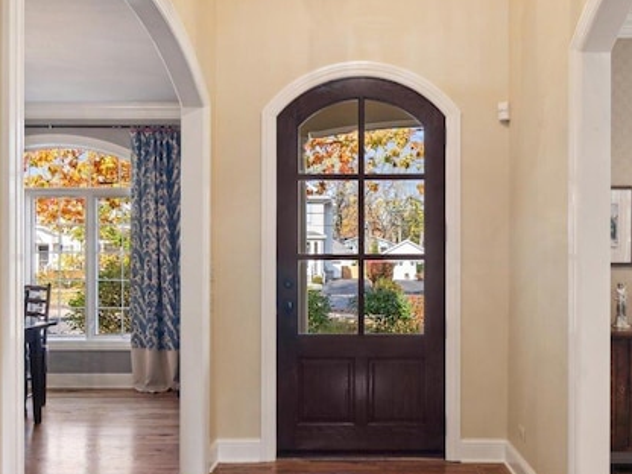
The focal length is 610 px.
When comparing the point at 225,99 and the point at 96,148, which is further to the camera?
the point at 96,148

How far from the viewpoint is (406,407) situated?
3944 mm

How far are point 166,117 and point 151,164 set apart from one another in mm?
540

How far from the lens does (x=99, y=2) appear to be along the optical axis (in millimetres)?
4164

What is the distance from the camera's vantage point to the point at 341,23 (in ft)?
13.3

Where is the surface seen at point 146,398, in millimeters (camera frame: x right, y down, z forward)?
(-1625, 1566, 5988)

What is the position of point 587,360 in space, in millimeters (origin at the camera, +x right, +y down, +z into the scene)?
(1180, 539, 2547)

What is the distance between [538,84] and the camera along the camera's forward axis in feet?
10.7

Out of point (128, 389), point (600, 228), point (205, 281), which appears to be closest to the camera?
point (600, 228)

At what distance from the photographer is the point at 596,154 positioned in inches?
102

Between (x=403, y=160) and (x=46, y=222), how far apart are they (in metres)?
4.57

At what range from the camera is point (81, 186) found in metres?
6.90

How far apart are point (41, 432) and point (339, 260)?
2730mm

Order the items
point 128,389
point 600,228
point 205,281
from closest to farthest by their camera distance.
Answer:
point 600,228
point 205,281
point 128,389

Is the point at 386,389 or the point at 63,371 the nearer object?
the point at 386,389

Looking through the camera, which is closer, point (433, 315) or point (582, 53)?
point (582, 53)

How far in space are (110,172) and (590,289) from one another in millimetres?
5579

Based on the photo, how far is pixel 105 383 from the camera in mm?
6624

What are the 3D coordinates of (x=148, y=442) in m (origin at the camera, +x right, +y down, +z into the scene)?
(-1.20, 1.48, 4.43)

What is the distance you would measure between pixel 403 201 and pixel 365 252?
1.40 feet

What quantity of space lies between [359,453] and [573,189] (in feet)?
7.46

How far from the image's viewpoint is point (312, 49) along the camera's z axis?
13.3 ft

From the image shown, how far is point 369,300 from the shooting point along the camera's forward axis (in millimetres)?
4028
